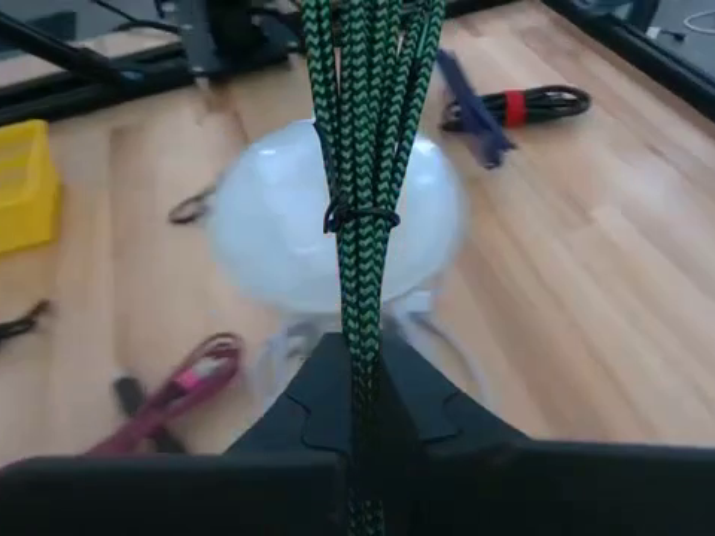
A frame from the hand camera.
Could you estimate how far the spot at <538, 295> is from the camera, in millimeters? 348 mm
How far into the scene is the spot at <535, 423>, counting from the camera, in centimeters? 29.4 cm
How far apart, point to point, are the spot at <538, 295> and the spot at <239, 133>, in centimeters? 31.6 cm
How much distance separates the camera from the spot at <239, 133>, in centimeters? 47.7 cm
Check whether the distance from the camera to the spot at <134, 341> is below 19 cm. no
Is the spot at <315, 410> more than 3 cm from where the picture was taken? yes
